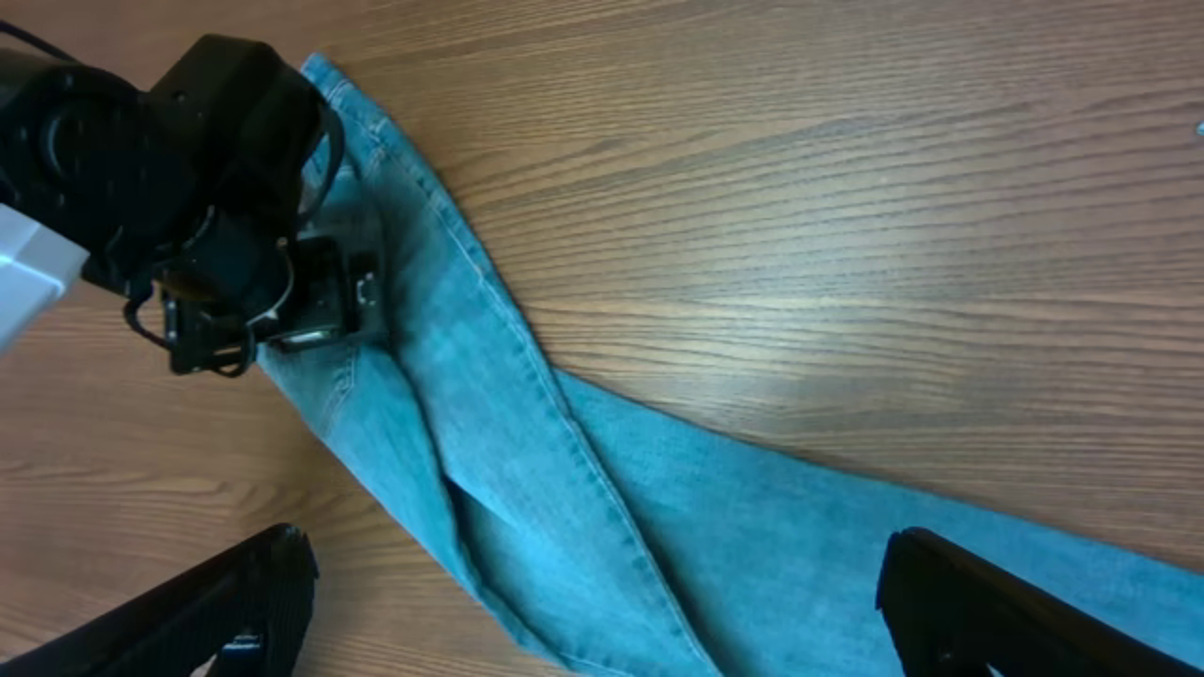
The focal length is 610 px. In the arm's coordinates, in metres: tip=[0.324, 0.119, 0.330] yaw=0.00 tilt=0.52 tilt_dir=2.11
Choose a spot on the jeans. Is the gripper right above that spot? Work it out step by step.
Jeans: pixel (666, 551)
Where the gripper would land: (738, 390)
Gap right in the picture ≈ -0.050 m
Gap up in the picture ≈ -0.116 m
Picture right, in the arm's axes = (cos(yaw), sin(yaw)) = (cos(0.00), sin(0.00)) = (1.000, 0.000)
Picture up, in the arm's axes = (-sin(yaw), cos(yaw)) = (0.000, 1.000)
Move = gap right · picture right + gap up · picture up = -0.050 · (1.000, 0.000) + (-0.116) · (0.000, 1.000) = (-0.050, -0.116) m
New position = tip + move = (0.324, 0.119) + (-0.050, -0.116) = (0.274, 0.003) m
Distance to move = √((-0.050)² + (-0.116)²) = 0.126 m
Lined up (within 0.02 m)? 0.126 ≥ 0.02, so no
